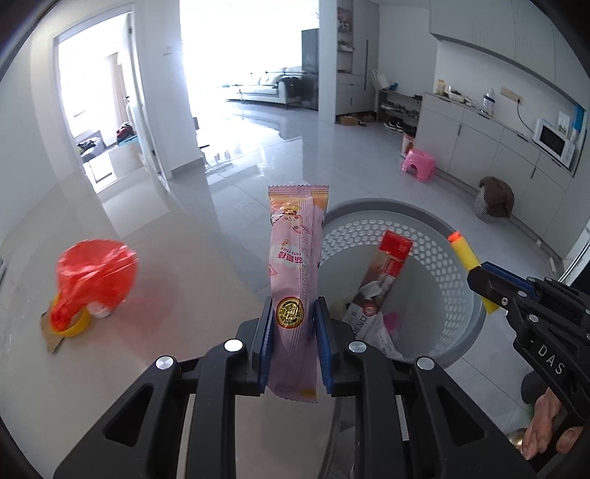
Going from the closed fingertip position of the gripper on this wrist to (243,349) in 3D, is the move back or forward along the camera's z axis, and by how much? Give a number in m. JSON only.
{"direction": "back", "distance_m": 0.054}

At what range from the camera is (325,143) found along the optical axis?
241.8 centimetres

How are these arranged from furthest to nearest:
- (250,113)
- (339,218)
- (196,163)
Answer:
(250,113)
(196,163)
(339,218)

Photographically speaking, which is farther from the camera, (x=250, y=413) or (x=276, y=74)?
(x=276, y=74)

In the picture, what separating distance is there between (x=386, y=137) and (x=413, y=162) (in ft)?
3.642

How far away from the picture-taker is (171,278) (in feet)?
0.697

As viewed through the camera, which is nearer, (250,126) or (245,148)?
(245,148)

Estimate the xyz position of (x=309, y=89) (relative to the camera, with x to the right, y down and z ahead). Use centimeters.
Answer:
(25.7, -293.3, 347.3)

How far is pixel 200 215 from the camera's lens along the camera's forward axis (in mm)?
1503

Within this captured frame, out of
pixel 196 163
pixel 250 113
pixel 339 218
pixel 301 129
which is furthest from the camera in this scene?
pixel 250 113

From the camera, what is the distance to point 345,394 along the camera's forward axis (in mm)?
65

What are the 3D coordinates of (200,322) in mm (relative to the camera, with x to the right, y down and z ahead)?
(-84, 67, 179)

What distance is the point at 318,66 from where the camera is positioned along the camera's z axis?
2.997 metres

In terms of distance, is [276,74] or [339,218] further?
[276,74]

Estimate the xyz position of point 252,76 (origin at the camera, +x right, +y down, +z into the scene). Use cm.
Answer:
(-109.4, -433.1, 448.3)

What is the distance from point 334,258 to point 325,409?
26.1 centimetres

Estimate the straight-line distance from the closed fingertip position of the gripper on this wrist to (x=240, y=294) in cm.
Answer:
8.7

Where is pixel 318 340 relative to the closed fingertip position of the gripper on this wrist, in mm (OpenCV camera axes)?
(10, 6, -38)

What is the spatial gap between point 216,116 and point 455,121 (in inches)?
160.56

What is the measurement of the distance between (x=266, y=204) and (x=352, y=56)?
2910mm

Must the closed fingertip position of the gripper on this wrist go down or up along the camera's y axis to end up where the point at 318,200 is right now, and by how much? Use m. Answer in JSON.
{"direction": "up", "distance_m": 0.065}

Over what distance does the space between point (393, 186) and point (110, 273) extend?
1.949 m

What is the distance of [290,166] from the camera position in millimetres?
1981

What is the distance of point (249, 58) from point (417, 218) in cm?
629.8

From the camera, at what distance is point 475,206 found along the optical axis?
58.68 inches

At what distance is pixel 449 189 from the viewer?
1749 mm

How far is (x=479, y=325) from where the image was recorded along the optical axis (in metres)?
0.177
